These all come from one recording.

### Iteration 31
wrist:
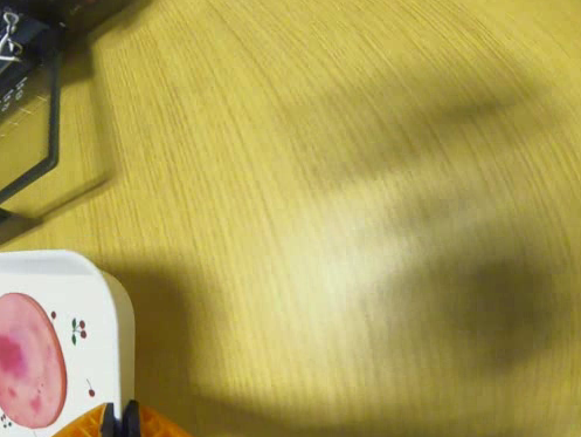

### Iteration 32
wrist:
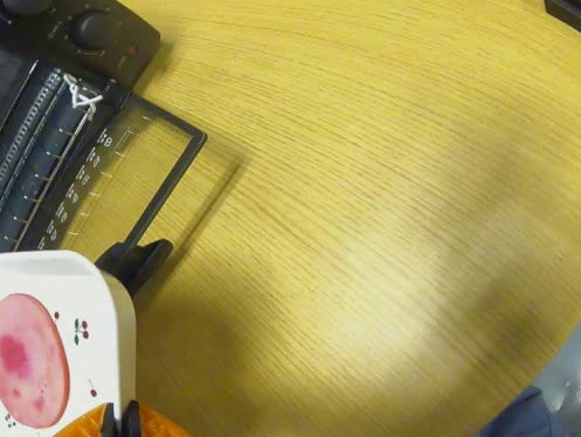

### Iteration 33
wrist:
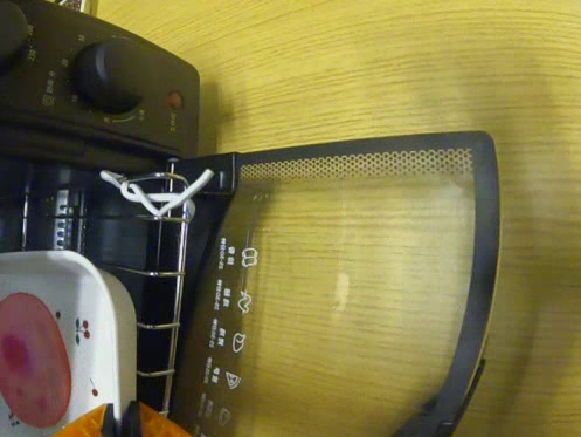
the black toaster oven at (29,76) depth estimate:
4.1 inches.
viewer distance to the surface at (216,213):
6.8 inches.
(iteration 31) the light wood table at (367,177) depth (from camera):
6.8 inches.
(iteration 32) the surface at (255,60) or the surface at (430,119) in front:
The surface at (430,119).
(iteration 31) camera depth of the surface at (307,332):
6.5 inches.
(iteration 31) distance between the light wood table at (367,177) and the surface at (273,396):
4.9 inches.
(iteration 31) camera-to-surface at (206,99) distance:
8.0 inches.
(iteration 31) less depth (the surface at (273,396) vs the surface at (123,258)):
The surface at (273,396).
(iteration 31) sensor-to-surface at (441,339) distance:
5.9 inches.
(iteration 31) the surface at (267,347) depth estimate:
6.7 inches.
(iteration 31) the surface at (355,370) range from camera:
6.1 inches.
